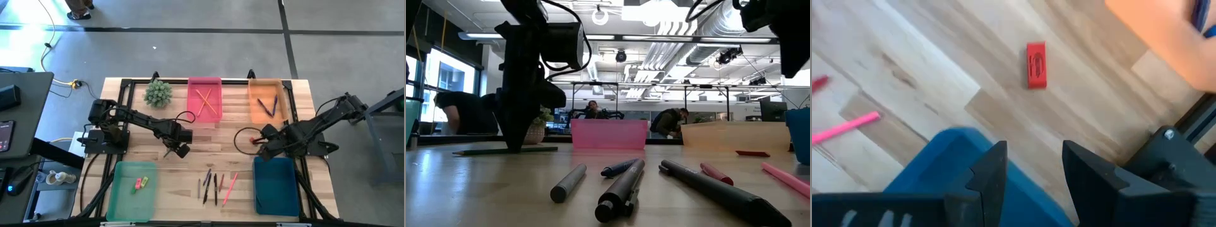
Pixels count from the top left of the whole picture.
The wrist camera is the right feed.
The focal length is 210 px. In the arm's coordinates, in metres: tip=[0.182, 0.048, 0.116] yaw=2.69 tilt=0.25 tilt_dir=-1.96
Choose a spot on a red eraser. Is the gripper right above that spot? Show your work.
Red eraser: pixel (1036, 64)
Going straight down, the gripper lands at: (1028, 117)
Error right in the picture ~ 0.007 m
Error up in the picture ~ 0.060 m
Picture right, in the arm's axes = (cos(yaw), sin(yaw)) = (cos(2.69), sin(2.69)) = (-0.900, 0.436)
Picture up, in the arm's axes = (-sin(yaw), cos(yaw)) = (-0.436, -0.900)
Move = error right * picture right + error up * picture up = 0.007 * (-0.900, 0.436) + 0.060 * (-0.436, -0.900) = (-0.032, -0.051) m
Target = tip + move = (0.182, 0.048) + (-0.032, -0.051) = (0.150, -0.003) m
Length of the move = sqrt((-0.032)**2 + (-0.051)**2) = 0.060 m
Lined up (within 0.02 m)? 0.060 >= 0.02, so no
